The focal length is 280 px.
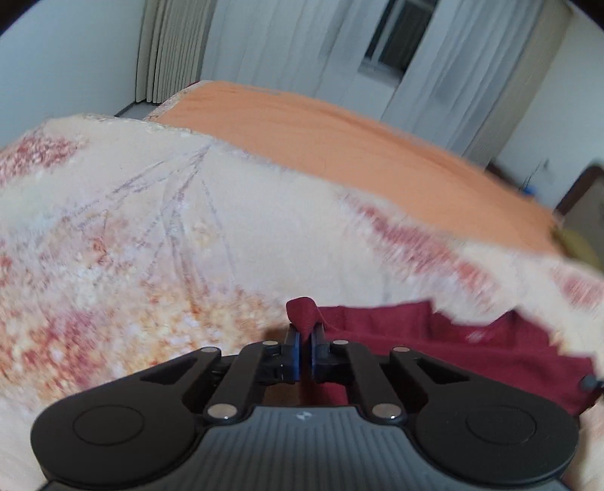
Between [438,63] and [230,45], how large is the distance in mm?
1544

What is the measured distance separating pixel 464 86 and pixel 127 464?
2.58 metres

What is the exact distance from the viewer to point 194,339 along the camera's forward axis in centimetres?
15.7

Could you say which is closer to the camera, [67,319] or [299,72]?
[67,319]

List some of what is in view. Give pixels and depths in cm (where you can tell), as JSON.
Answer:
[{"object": "orange sheet", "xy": [339, 139], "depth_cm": 75.2}, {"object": "small dark red garment", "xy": [446, 340]}, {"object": "floral blanket", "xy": [158, 234], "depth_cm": 17.8}]

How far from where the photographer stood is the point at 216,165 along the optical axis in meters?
0.24

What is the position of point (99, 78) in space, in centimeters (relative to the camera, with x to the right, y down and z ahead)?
(-121.2, -108.2, 104.0)

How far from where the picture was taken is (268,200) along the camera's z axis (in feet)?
0.78

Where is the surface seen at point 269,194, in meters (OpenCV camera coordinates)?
(-0.031, -0.060, 0.243)

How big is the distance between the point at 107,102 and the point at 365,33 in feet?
5.92

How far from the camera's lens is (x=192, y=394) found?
69 millimetres

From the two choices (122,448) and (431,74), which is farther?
(431,74)

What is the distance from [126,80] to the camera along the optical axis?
4.399 feet

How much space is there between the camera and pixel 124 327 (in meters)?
0.14

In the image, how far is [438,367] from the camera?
0.08 metres

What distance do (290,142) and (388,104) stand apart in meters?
1.69

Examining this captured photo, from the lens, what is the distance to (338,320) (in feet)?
0.63

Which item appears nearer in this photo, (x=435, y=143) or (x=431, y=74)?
(x=431, y=74)
